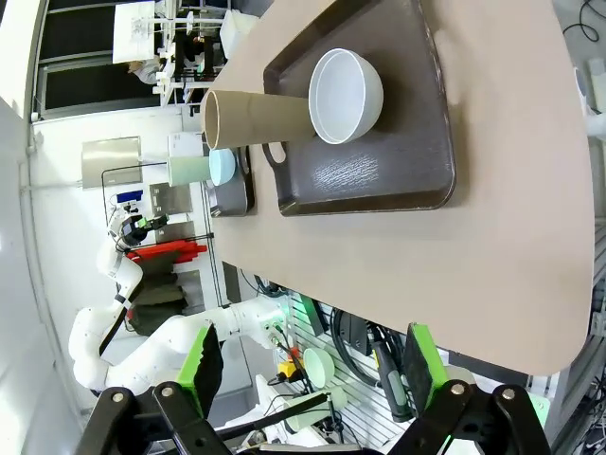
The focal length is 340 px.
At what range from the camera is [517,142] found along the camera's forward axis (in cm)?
25.3

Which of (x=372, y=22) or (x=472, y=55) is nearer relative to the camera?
(x=472, y=55)

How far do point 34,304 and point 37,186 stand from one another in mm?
1361

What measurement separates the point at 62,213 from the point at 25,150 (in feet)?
3.002

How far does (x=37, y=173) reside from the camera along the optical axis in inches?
122.97

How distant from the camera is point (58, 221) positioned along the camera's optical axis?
3.276 metres

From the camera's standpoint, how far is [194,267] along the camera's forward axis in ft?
14.068

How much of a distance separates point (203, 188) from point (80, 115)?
186.6 centimetres

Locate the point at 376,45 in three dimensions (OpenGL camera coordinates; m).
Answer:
(0.088, 0.231, -0.374)

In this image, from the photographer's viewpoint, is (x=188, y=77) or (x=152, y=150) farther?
(x=152, y=150)

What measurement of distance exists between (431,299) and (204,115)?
0.422 metres

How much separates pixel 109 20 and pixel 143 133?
1770 mm

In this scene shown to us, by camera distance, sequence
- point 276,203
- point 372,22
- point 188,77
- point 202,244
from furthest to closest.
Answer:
point 202,244
point 188,77
point 276,203
point 372,22

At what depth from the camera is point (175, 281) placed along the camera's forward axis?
13.601 feet

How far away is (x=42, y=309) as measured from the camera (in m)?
3.022

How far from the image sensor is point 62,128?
326.3 centimetres

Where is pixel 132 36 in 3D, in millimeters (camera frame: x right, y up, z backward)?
(-1595, 1816, -2540)

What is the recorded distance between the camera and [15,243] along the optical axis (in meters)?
2.590

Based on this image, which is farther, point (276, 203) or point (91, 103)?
point (91, 103)

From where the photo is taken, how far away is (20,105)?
2.701m

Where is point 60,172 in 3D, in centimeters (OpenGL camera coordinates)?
(-285.7, 71.2, -327.1)

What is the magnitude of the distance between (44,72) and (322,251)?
15.094 ft

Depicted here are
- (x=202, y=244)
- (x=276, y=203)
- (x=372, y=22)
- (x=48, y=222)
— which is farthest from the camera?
(x=202, y=244)
